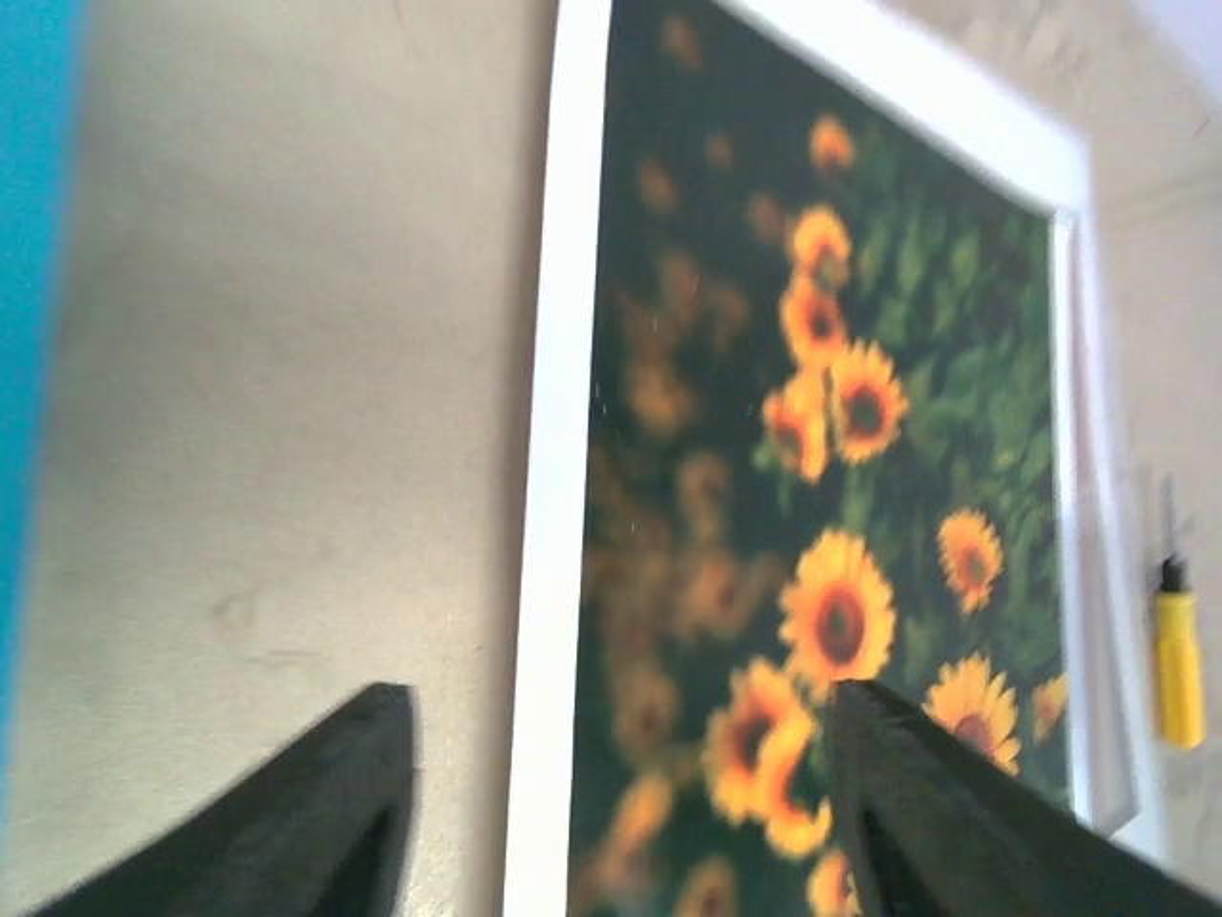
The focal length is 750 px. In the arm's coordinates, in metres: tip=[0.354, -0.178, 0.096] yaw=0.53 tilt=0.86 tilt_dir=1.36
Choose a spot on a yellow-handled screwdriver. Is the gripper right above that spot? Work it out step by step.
Yellow-handled screwdriver: at (1180, 692)
Spot straight below the gripper: (388, 666)
Offset right in the image ≈ 0.430 m
Offset up in the image ≈ -0.050 m
Image right, in the arm's axes = (cos(yaw), sin(yaw)) = (cos(0.53), sin(0.53)) = (0.863, 0.506)
Image up, in the arm's axes = (-sin(yaw), cos(yaw)) = (-0.506, 0.863)
Move = offset right × image right + offset up × image up = 0.430 × (0.863, 0.506) + (-0.050) × (-0.506, 0.863) = (0.396, 0.174) m
New position = tip + move = (0.354, -0.178) + (0.396, 0.174) = (0.750, -0.004) m
Distance to move = √(0.396² + 0.174²) = 0.433 m
Lined up (within 0.02 m)? 0.433 ≥ 0.02, so no
